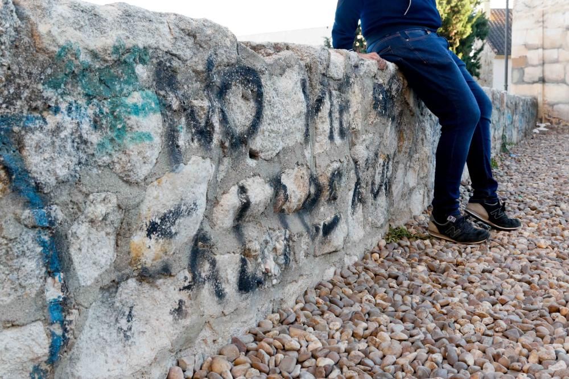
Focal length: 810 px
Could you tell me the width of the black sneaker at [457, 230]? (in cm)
11.2 cm
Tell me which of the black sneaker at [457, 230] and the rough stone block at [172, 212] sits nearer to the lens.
the rough stone block
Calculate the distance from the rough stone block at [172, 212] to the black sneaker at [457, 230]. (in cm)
156.4 cm
